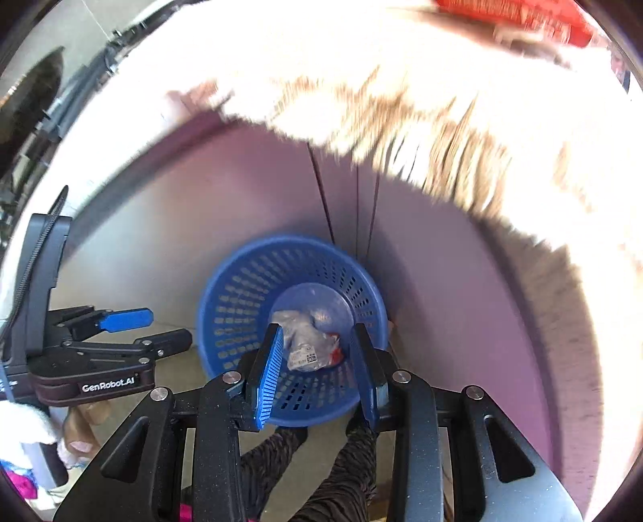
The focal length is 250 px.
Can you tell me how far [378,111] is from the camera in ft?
0.236

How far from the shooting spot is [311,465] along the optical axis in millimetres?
679

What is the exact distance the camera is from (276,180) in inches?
9.82

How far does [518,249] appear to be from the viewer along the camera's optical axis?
9.0 cm

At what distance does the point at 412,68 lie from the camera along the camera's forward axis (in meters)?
0.061

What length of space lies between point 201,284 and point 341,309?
27.3cm

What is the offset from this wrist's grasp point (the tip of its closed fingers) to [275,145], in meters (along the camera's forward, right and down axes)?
(0.074, -0.039, -0.147)

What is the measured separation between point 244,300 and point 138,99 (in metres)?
0.353

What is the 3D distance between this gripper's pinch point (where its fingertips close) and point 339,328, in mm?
367

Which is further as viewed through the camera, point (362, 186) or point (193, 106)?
point (362, 186)

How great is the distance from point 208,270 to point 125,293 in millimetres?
144

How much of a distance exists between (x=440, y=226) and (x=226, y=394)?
16.9cm

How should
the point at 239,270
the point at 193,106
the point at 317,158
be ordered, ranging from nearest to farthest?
the point at 193,106 → the point at 317,158 → the point at 239,270

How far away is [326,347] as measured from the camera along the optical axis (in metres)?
0.455

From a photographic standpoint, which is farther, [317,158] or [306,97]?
[317,158]

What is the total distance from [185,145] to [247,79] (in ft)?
0.321

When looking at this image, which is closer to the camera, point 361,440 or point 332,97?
point 332,97

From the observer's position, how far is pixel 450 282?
184 mm

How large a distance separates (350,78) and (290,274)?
403 millimetres

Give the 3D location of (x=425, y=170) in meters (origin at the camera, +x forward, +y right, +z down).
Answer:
(0.068, 0.034, -0.030)

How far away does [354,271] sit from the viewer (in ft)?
1.013

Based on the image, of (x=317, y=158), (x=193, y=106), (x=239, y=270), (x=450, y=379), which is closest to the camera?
(x=193, y=106)

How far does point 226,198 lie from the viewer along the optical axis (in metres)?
0.240

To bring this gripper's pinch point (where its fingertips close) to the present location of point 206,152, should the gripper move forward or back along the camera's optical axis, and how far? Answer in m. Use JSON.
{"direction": "forward", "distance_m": 0.045}

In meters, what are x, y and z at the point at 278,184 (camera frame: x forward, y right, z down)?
(0.257, -0.042, -0.091)

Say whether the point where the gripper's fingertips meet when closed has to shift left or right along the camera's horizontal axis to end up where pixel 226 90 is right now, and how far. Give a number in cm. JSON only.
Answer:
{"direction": "left", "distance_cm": 4.6}

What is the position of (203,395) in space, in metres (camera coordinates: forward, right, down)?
(0.065, -0.036, 0.041)
